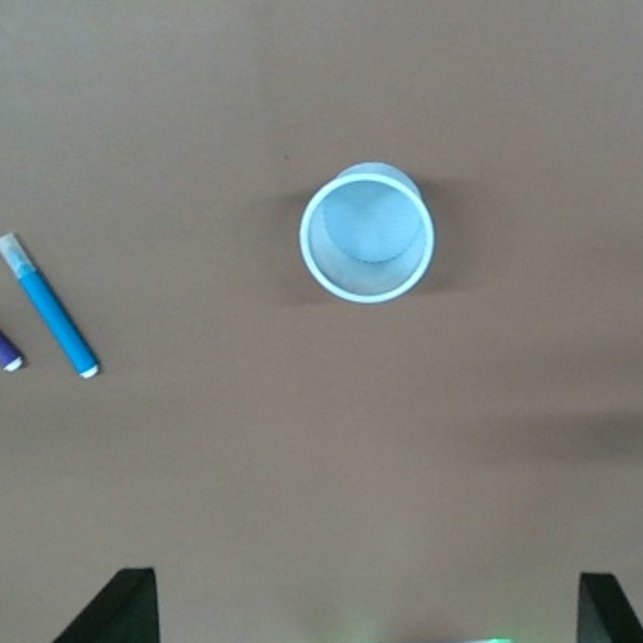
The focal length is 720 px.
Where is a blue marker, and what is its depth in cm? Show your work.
Location: (36, 285)
Edges: (4, 237), (92, 375)
Size in the image = √((92 − 4)² + (375 − 237)²) = 164 px
True size ≈ 13.2 cm
Distance from the camera = focal length × true size / size in the image = 720 × 13.2 / 164 = 58.0 cm
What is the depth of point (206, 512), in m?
0.667
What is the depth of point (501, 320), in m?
0.608
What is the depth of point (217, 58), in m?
0.536
